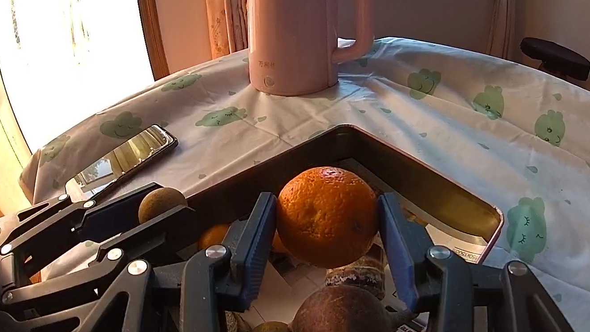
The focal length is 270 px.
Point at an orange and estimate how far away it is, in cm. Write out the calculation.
Location: (327, 212)
Edges: (276, 217), (377, 217)
Apparent size = 377 − 276 = 101 px
Real size ≈ 4.2 cm
Depth = focal length × real size / apparent size = 270 × 4.2 / 101 = 11.2 cm
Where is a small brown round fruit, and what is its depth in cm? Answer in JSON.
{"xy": [162, 200], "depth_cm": 11.5}
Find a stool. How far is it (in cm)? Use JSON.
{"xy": [535, 47], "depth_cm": 143.5}
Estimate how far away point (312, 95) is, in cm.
38.3
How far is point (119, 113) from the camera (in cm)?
30.6
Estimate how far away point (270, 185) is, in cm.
20.4
